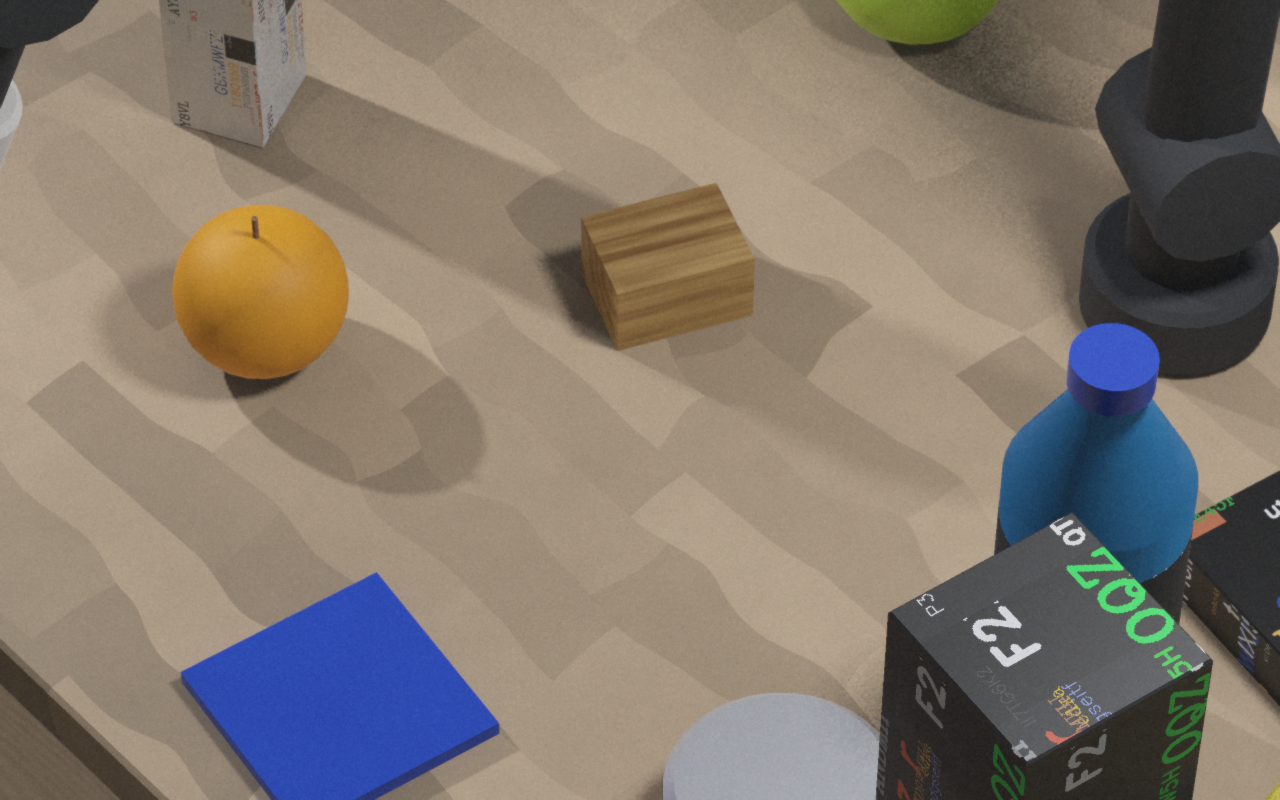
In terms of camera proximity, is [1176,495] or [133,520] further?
[133,520]

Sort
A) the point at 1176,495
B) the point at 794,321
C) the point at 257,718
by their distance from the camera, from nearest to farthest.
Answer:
the point at 1176,495 → the point at 257,718 → the point at 794,321

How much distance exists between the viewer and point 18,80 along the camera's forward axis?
6.415ft

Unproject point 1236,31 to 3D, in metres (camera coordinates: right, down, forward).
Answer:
(0.216, -0.133, 1.730)

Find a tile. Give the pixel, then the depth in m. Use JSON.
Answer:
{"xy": [340, 699], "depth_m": 1.740}

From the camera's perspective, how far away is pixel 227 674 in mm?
1748

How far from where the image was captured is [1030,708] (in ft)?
4.809

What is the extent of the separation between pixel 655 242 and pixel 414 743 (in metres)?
0.240

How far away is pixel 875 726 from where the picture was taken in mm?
1741

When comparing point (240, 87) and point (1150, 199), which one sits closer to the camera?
point (1150, 199)

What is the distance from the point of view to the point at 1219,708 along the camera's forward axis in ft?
5.731

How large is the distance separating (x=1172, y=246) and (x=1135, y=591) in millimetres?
325

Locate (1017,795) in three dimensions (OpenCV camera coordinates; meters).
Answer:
(0.116, 0.121, 1.468)

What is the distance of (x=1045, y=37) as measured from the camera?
1.973 m

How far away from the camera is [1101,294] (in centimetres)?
183.9

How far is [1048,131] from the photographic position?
6.357 feet

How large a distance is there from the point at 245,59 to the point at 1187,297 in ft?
1.257

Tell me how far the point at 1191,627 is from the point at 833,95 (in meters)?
0.302
